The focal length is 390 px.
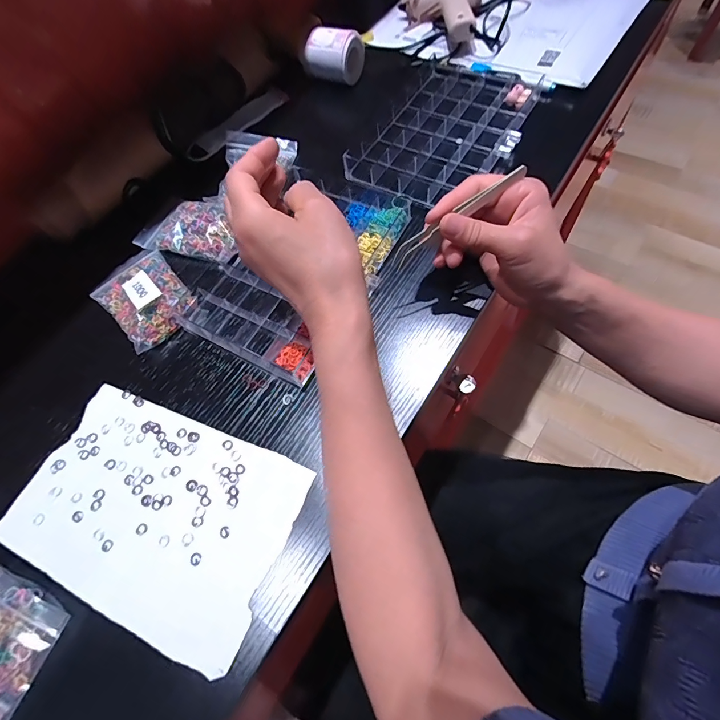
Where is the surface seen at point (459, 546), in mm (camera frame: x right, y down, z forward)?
(126, 236, 491)

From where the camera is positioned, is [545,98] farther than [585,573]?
Yes

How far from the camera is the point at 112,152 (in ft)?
1.38

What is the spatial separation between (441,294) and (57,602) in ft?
1.24

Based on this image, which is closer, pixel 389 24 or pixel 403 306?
pixel 403 306

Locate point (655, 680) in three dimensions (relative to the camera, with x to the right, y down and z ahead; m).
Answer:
(0.180, 0.196, 0.237)

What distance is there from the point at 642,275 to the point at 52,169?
1.35 m

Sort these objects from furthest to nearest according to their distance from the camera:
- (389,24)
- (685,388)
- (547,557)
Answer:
1. (389,24)
2. (547,557)
3. (685,388)

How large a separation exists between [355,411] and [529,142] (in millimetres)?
453

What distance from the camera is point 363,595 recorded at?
0.717ft

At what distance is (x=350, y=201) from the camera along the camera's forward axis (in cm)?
41.3

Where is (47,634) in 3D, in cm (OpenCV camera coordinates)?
(-20.9, 18.4, 26.0)

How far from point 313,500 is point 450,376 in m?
0.18

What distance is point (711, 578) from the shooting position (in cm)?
23.5

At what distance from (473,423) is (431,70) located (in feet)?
2.63

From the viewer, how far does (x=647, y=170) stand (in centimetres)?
125.5

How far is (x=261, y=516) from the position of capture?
0.943 feet

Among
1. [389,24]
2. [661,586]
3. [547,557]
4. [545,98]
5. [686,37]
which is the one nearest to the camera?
[661,586]

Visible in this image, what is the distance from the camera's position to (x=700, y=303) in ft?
3.58

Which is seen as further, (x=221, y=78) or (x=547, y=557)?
(x=221, y=78)

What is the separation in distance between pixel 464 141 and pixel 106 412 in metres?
0.45

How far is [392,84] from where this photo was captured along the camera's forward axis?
0.48 metres

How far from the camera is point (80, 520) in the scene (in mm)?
300
